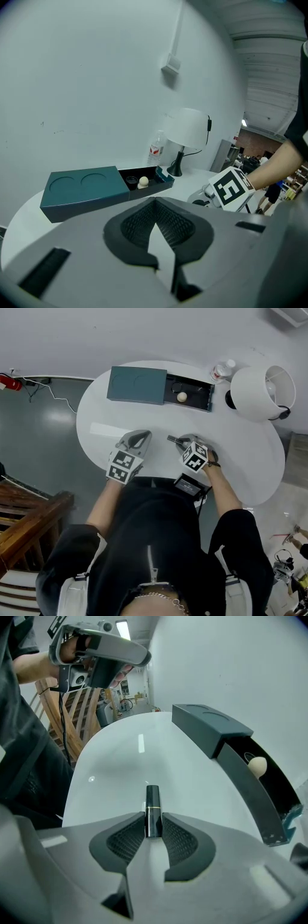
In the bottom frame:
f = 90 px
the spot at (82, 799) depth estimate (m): 0.146
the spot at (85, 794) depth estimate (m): 0.154
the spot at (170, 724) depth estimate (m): 0.331
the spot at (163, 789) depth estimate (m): 0.155
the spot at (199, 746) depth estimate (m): 0.220
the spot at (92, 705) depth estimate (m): 1.463
